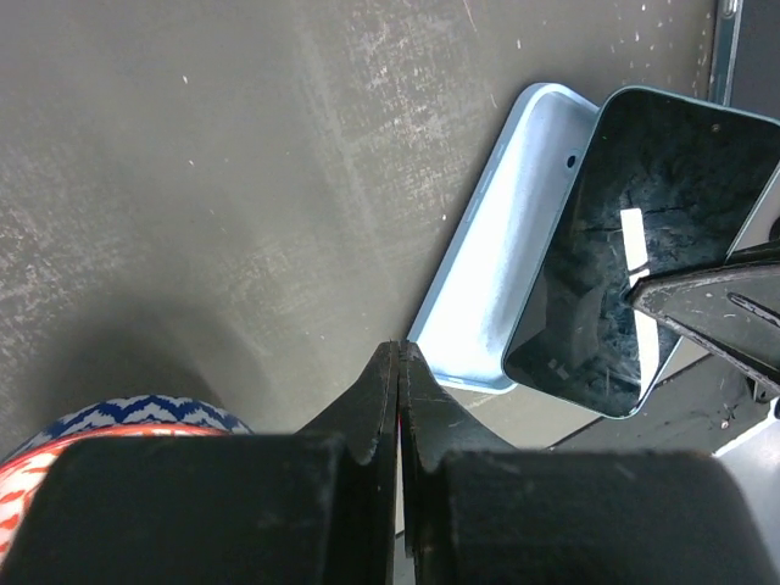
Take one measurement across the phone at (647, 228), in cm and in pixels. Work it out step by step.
Physical span ~ 14.3 cm
Opposite edges: (570, 400), (705, 102)
Span in pixels = sqrt((705 - 570)**2 + (400 - 102)**2) = 327 px
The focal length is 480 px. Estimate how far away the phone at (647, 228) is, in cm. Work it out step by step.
Distance = focal length * physical span / span in pixels = 480 * 14.3 / 327 = 21.0 cm
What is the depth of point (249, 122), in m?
0.174
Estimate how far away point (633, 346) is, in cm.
22.1
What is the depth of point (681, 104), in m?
0.183
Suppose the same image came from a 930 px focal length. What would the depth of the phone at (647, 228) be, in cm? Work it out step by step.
Distance = focal length * physical span / span in pixels = 930 * 14.3 / 327 = 40.7 cm
